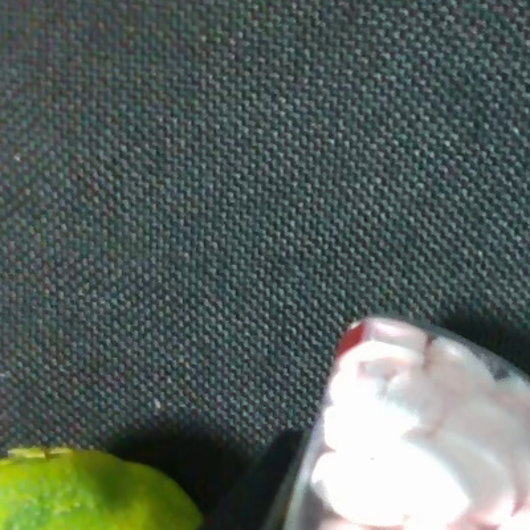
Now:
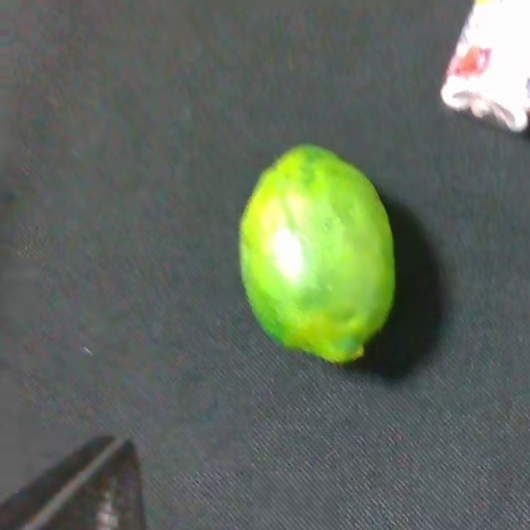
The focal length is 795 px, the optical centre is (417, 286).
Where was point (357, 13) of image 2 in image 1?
[150, 32]
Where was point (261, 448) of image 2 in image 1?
out of view
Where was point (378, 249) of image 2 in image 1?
out of view
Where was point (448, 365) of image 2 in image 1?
out of view
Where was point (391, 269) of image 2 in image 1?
out of view
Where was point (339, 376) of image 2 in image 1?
out of view
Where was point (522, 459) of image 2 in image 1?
out of view
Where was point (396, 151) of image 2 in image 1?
[264, 367]
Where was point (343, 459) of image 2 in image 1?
out of view
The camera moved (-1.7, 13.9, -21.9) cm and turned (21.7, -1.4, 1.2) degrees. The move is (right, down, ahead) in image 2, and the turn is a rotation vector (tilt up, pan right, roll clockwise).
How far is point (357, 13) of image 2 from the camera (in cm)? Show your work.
Same point in image 1: (150, 32)
Lens distortion: small
Corrected for the turn = (150, 32) rotated by (-21.7, 1.4, -1.2) degrees = (181, 347)
Parallax in y = 347 - 13 = 334 px
Pixels from centre = 347 - 286 = 61 px
Depth = (focal length * move down - pixels from centre * move ahead) / parallax = (795 * 13.9 - 61 * (-21.9)) / 334 = (11050.5 - (-1335.9)) / 334 = 12386.4 / 334 = 37.1 cm
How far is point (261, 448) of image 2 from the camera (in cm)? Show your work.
Same point in image 1: out of view, so can't triangulate
Estimated depth: about 35.7 cm
